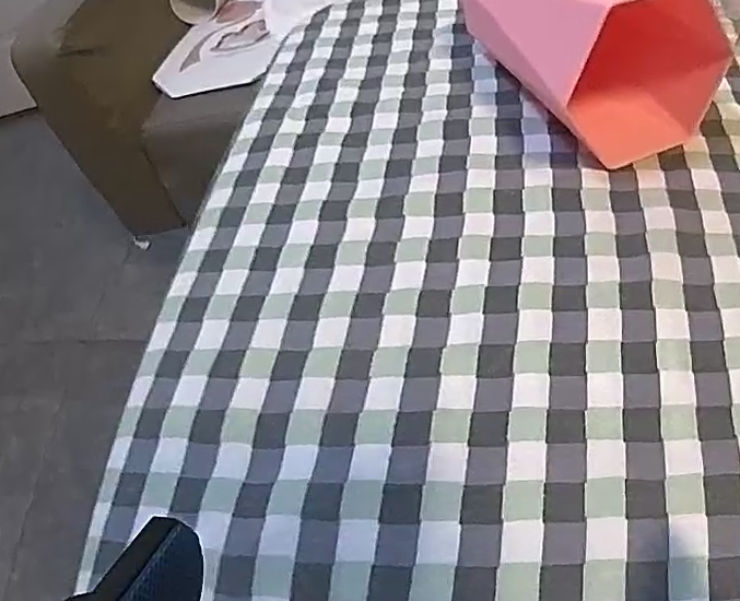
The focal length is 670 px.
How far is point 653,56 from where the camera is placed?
0.195 meters

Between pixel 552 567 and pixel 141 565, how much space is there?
0.087 meters

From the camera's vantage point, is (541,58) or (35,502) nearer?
(541,58)

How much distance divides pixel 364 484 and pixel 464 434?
1.07 inches

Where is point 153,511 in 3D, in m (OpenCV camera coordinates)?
(-0.058, 0.054, 0.164)

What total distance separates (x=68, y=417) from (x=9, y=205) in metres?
0.635

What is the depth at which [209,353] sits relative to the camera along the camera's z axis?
0.637ft

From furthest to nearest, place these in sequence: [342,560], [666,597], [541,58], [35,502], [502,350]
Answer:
[35,502], [541,58], [502,350], [342,560], [666,597]

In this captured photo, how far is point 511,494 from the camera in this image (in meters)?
0.147

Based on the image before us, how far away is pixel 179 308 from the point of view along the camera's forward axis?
8.24 inches

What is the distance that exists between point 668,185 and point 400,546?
0.464 ft

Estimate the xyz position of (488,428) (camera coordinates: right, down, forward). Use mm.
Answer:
(28, 31, 160)

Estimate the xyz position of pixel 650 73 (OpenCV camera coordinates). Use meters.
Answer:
(0.091, -0.078, 0.202)

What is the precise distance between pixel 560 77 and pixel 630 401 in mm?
99

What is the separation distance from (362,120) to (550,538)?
0.570 feet

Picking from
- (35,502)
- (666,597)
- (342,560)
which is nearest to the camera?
(666,597)

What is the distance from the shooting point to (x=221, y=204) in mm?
238

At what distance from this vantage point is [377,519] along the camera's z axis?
151mm

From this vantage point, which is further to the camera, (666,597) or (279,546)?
(279,546)

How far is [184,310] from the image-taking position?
0.208m

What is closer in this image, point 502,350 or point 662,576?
point 662,576

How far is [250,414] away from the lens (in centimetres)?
17.7

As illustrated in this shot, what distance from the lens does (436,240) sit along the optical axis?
0.670ft
